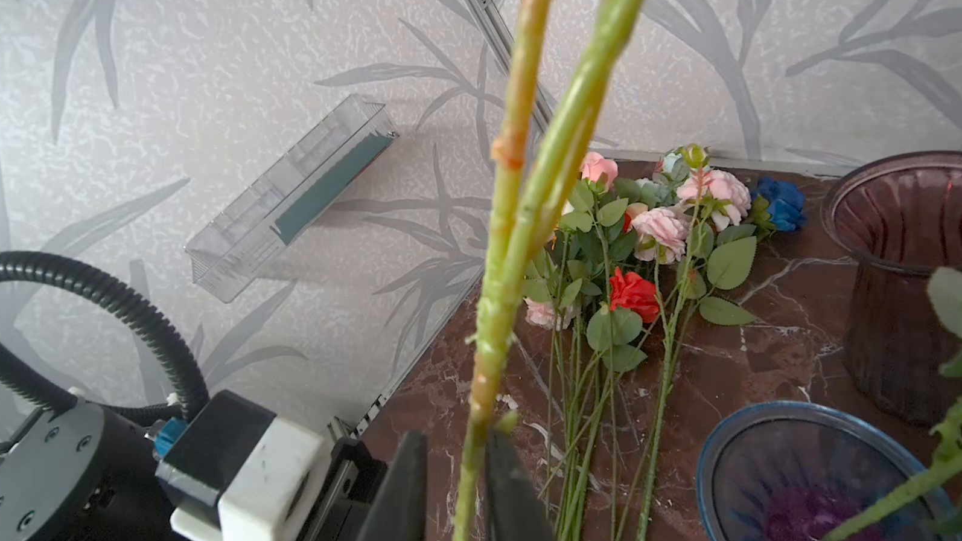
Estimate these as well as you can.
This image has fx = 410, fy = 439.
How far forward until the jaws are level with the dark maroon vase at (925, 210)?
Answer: Close to 191 mm.
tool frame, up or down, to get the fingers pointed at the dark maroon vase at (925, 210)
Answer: Move the gripper down.
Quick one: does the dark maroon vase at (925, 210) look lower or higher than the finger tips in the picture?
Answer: The dark maroon vase at (925, 210) is higher in the picture.
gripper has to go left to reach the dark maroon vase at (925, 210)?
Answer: no
